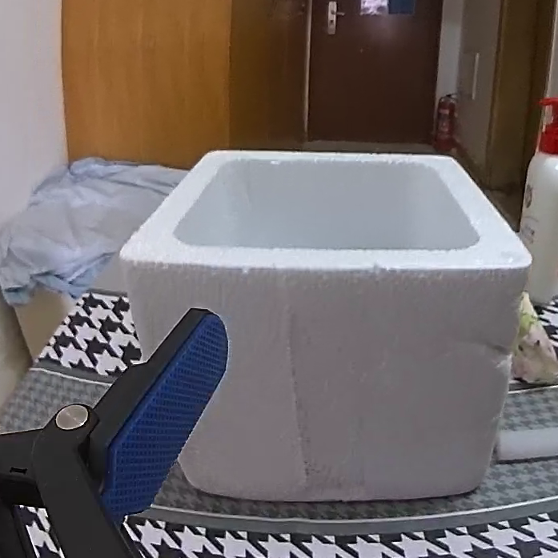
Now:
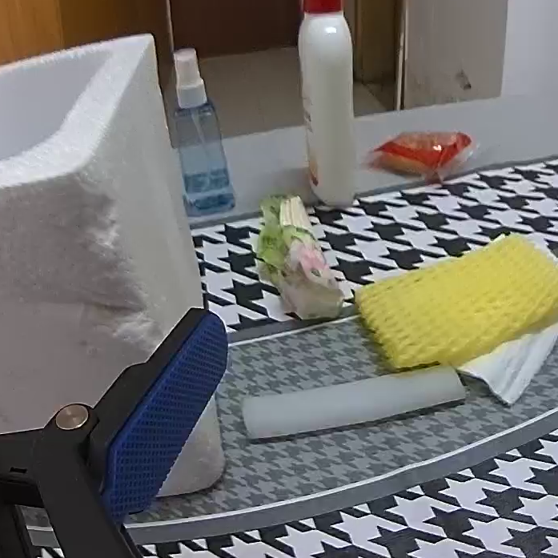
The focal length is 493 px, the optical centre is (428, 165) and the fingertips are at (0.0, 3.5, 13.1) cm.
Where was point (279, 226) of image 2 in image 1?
[522, 313]
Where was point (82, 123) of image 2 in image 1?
[497, 233]
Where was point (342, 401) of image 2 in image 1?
out of view
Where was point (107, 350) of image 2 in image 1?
[483, 376]
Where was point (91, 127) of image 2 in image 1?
[505, 237]
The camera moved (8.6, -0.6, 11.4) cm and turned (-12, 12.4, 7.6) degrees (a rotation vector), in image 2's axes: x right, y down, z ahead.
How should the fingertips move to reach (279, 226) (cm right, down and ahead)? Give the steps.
In image 1: (522, 313)
Lens distortion: too large to triangulate
Estimated depth ≈ 29.3 cm
Right of the camera ≈ -9.2 cm
Down from the camera ≈ 3.8 cm
Offset = (right, down, depth) - fingertips = (-9.2, 3.8, 29.3) - (0.0, 3.5, 13.1) = (-9.2, 0.3, 16.2) cm
Is that point where the fingertips would close? no
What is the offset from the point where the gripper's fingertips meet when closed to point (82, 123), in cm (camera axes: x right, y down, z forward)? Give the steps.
In image 1: (497, 233)
Lens distortion: too large to triangulate
Estimated depth ≈ 12.0 cm
Right of the camera ≈ -10.3 cm
Down from the camera ≈ -1.2 cm
Offset = (right, down, depth) - fingertips = (-10.3, -1.2, 12.0) - (0.0, 3.5, 13.1) = (-10.3, -4.7, -1.1) cm
Is that point where the fingertips would close? no
